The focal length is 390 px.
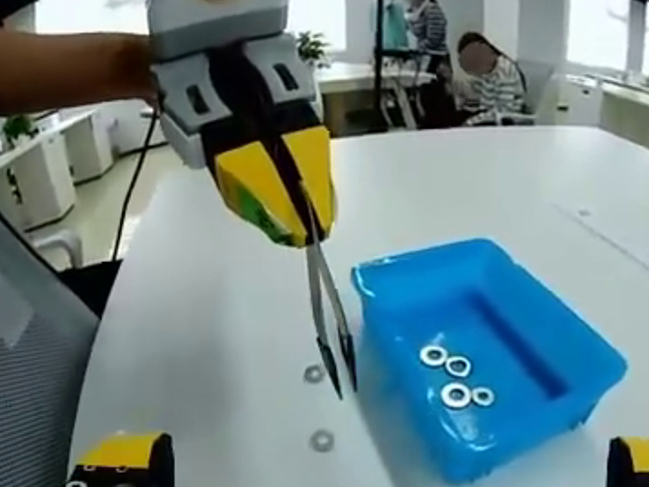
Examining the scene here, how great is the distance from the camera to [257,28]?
187mm

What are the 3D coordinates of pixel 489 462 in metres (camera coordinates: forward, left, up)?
(0.156, -0.079, -0.110)

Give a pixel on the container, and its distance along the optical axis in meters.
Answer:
(539, 373), 0.226 meters

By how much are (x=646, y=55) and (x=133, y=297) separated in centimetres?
661.6

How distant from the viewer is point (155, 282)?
390mm

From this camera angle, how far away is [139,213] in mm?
2487

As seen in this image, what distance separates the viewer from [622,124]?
221.1 centimetres

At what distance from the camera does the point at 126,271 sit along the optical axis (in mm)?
415

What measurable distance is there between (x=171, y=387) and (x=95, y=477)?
19.8 centimetres

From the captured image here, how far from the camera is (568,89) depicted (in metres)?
2.700

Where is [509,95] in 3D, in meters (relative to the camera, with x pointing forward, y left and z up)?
(1.921, -1.031, 0.884)

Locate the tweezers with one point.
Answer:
(340,322)

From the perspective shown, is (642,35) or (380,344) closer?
(380,344)

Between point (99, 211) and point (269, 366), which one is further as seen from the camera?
point (99, 211)

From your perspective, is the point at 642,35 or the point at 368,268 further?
the point at 642,35

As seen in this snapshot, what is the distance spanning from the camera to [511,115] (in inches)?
76.15

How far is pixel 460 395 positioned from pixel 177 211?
476 millimetres

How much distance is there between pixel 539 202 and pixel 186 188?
0.565m

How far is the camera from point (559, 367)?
0.215m
